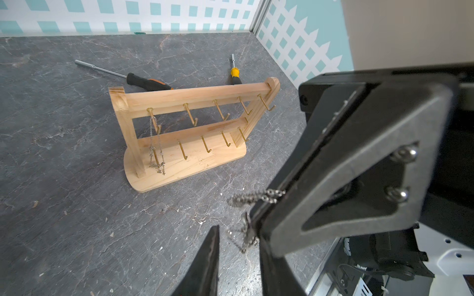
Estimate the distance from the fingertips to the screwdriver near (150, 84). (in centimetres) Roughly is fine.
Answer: Approximately 38 centimeters.
